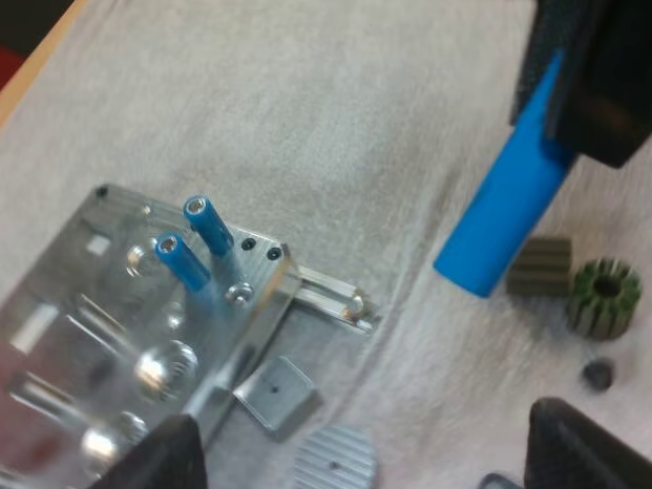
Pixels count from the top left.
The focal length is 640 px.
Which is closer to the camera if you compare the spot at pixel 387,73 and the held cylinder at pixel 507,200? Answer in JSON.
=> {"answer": "held cylinder at pixel 507,200"}
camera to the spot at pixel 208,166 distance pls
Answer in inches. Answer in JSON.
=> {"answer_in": 22.7}
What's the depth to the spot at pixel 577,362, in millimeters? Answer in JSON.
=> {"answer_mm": 411}
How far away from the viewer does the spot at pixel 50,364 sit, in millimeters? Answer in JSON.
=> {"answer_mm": 432}
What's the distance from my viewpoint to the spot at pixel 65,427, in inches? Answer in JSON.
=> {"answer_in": 15.9}
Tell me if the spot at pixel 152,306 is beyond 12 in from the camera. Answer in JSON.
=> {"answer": true}
